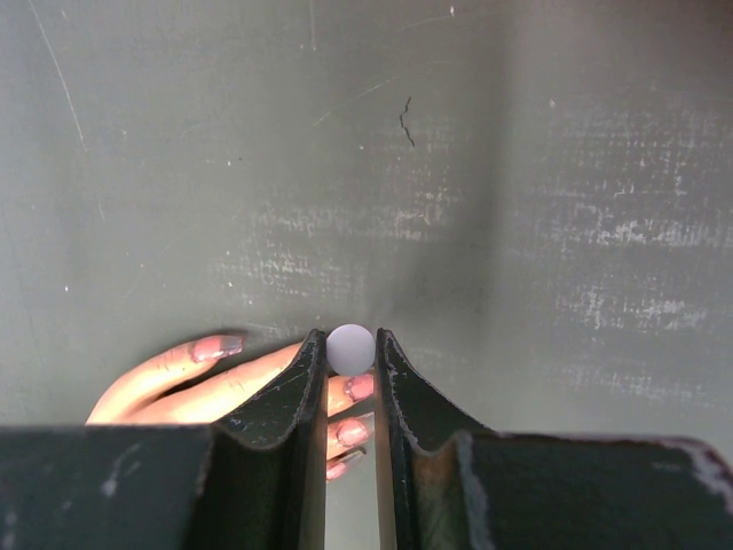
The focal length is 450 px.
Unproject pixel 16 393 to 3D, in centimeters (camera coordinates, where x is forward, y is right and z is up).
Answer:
(27.8, -21.9, -7.2)

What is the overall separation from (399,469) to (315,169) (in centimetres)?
13.3

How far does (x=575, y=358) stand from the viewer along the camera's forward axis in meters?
0.16

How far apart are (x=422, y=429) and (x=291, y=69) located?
5.56 inches

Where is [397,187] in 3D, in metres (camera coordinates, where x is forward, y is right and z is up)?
(0.164, 0.012, 0.033)

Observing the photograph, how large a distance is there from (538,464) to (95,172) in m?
0.23

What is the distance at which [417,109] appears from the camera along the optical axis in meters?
0.15

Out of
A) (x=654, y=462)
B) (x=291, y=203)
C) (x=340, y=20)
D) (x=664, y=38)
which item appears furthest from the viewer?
(x=291, y=203)

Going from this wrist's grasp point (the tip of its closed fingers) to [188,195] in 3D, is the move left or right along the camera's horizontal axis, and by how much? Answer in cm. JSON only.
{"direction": "left", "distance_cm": 7.4}

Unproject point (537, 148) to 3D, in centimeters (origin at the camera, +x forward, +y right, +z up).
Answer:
(14.5, 5.6, 4.2)

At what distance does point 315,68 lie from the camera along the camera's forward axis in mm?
162

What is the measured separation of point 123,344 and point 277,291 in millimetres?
103

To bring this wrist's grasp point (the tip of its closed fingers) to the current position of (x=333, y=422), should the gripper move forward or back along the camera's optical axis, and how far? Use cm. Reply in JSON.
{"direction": "forward", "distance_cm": 4.0}

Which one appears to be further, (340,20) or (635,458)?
(340,20)

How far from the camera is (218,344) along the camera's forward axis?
0.656ft

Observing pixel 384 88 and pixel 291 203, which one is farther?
pixel 291 203

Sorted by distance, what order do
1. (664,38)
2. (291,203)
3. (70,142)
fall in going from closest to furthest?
(664,38) → (291,203) → (70,142)

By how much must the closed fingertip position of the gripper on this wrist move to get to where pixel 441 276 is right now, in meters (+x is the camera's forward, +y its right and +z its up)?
(0.019, 0.032, 0.021)

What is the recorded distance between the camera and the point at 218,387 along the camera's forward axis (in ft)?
0.63

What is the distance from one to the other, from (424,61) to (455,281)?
7.7cm

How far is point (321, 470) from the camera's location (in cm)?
8.9

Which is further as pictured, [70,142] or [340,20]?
[70,142]

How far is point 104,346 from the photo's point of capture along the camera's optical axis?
0.785 feet

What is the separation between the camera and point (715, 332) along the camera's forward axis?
14.3 centimetres

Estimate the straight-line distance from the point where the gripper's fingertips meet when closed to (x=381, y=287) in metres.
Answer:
0.03

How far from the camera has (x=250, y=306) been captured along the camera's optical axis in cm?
20.0

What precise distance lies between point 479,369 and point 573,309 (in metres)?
0.04
